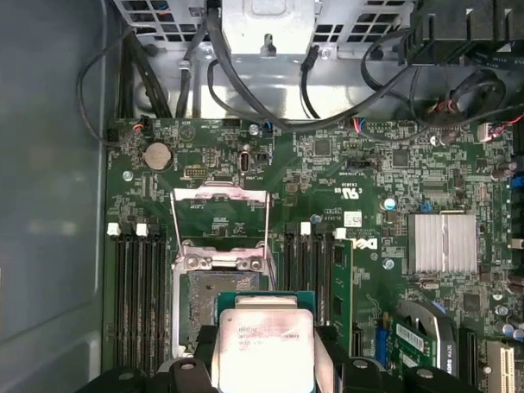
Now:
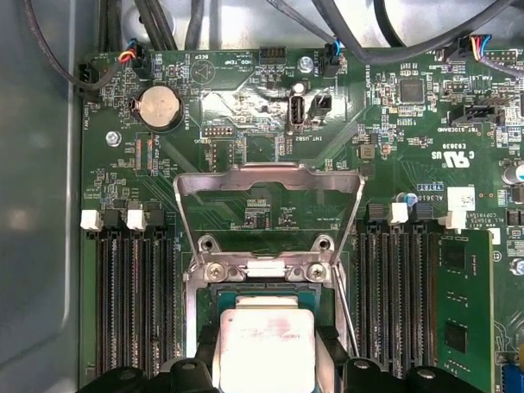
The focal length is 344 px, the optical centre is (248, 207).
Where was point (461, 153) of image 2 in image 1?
[353, 189]
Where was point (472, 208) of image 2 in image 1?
[359, 225]
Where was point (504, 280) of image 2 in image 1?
[379, 272]
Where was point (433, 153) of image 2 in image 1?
[335, 189]
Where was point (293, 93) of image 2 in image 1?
[243, 151]
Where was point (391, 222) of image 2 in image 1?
[301, 234]
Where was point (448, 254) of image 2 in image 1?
[336, 254]
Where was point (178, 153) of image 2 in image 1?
[169, 186]
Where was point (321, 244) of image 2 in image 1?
[260, 246]
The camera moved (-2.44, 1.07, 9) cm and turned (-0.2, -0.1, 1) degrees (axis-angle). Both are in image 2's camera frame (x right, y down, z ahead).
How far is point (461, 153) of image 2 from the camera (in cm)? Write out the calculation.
Same point in image 1: (353, 189)
Lens distortion: small
With the camera's turn undone = (353, 189) rotated by (0.2, 0.1, -1) degrees = (353, 186)
Parallax in x = 353 − 461 = -108 px
Pixels from centre = 353 − 248 = 105 px
Depth = (focal length × move right − pixels from centre × move ahead) / parallax = (344 × (-2.44) − 105 × 9) / (-108) = (-839.36 − 945) / (-108) = -1784.36 / (-108) = 16.5 cm
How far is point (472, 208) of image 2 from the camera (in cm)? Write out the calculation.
Same point in image 1: (359, 225)
Lens distortion: small
With the camera's turn undone = (359, 225) rotated by (0.2, 0.1, -1) degrees = (360, 222)
Parallax in x = 360 − 472 = -112 px
Pixels from centre = 360 − 248 = 112 px
Depth = (focal length × move right − pixels from centre × move ahead) / parallax = (344 × (-2.44) − 112 × 9) / (-112) = (-839.36 − 1008) / (-112) = -1847.36 / (-112) = 16.5 cm
